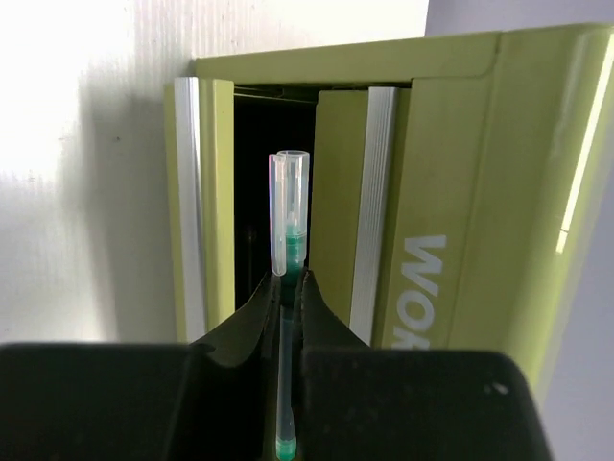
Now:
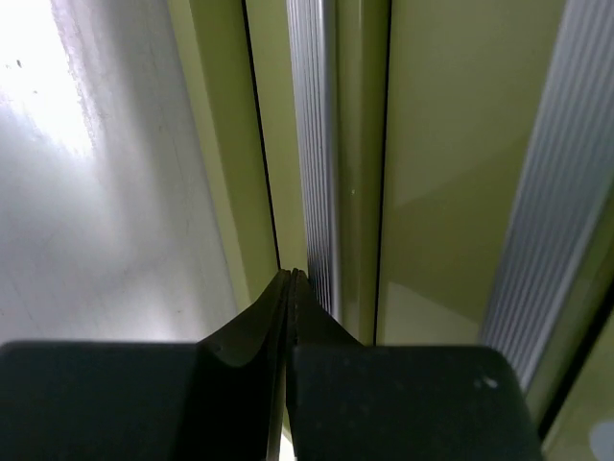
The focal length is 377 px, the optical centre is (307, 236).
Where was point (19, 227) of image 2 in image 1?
[95, 230]
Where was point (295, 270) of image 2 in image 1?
moved
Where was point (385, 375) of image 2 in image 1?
on the gripper
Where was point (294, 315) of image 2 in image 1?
on the gripper
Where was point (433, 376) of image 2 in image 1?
on the gripper
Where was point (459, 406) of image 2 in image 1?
on the gripper
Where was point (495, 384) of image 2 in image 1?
on the gripper
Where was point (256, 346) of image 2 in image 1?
on the gripper
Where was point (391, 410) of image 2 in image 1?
on the gripper
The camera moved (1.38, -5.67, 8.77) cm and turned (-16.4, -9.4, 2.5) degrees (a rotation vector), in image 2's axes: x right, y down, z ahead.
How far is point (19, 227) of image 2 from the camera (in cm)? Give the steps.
Match in image 1: (95, 230)
Lens distortion: small
With the camera's turn undone = (95, 230) rotated by (16.4, 9.4, -2.5) degrees = (161, 131)
Parallax in x = 161 − 19 = 142 px
Pixels from centre = 161 − 307 = -146 px
Depth = (focal length × move right − pixels from centre × move ahead) ÷ parallax = (377 × 1.38 − (-146) × 8.77) ÷ 142 = (520.26 − (-1280.42)) ÷ 142 = 1800.68 ÷ 142 = 12.7 cm
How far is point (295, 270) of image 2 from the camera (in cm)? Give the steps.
Match in image 1: it moved, so can't triangulate
Estimated depth ≈ 14.5 cm
